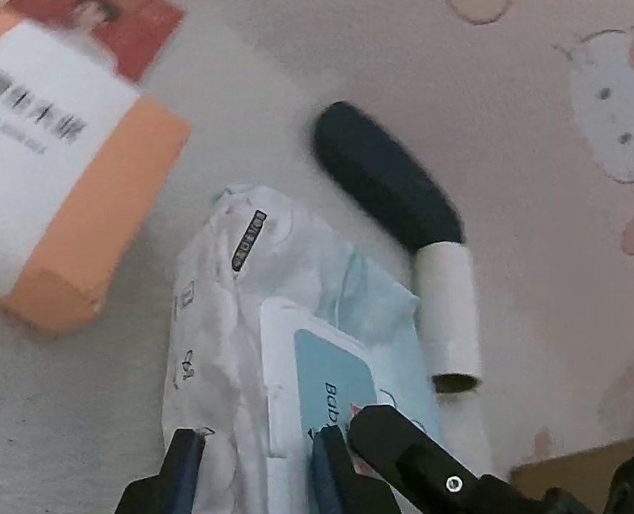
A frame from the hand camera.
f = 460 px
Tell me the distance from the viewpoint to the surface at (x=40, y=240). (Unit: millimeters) 110 mm
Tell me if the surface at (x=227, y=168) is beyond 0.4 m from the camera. No
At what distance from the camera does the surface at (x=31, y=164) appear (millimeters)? 113 mm
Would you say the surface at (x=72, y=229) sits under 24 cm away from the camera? Yes
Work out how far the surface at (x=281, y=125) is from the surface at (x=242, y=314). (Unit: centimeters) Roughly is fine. 19 cm
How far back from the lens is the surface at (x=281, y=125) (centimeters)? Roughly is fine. 29 cm
